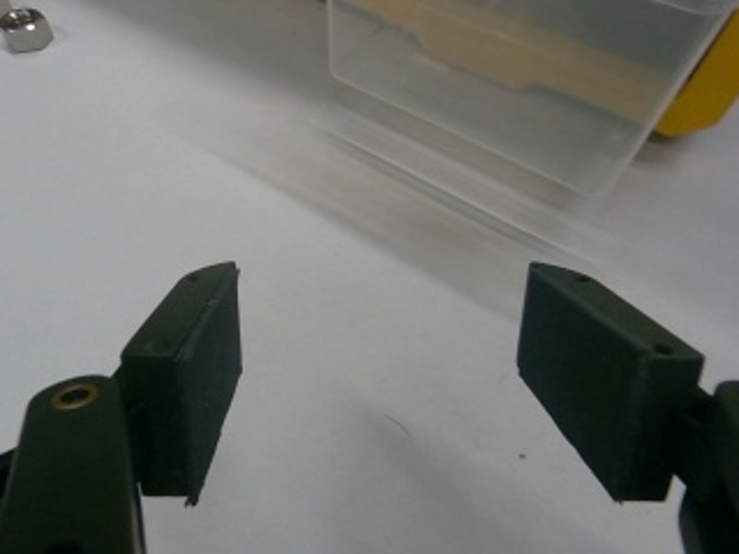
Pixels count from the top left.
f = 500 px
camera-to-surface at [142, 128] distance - 21.3cm
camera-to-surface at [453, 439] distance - 14.7cm
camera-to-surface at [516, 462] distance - 14.4cm
